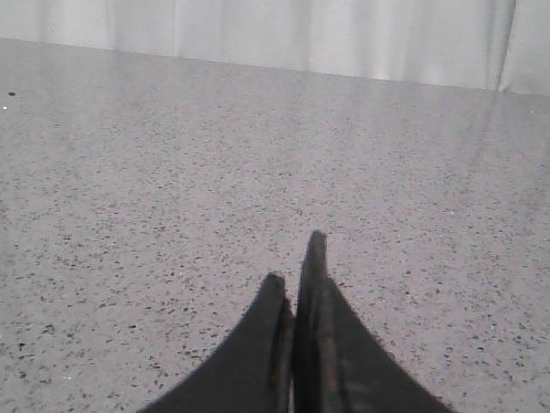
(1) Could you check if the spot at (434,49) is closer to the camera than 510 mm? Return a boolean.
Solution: False
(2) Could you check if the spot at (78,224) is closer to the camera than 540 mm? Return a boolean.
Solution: True
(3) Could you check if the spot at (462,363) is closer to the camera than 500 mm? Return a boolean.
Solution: True
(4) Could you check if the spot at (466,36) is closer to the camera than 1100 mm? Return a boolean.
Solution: True
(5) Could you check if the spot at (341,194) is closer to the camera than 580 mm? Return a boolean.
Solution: True
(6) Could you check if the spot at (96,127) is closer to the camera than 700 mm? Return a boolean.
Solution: True
